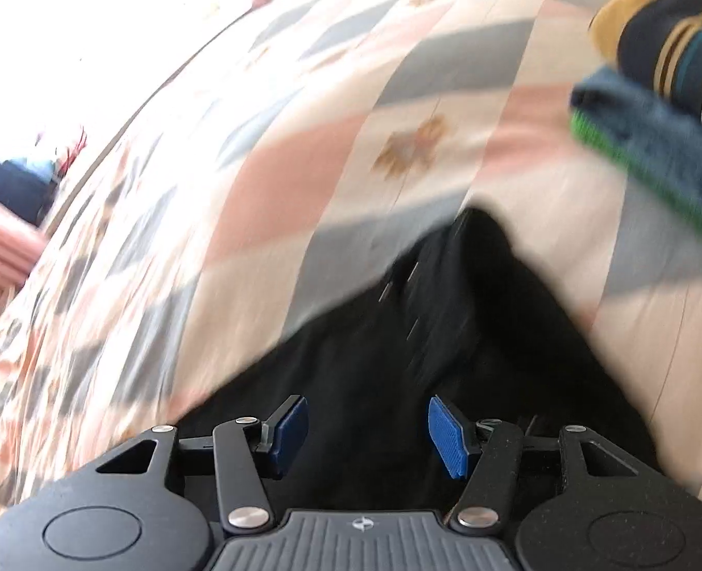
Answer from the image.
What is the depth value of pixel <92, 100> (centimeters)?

about 179.4 cm

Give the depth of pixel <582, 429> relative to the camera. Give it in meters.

about 0.080 m

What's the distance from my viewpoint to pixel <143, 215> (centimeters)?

about 46.7 cm

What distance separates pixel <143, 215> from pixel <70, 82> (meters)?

about 2.232 m

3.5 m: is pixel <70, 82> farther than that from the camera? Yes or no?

no

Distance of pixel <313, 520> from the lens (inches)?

about 2.1 in

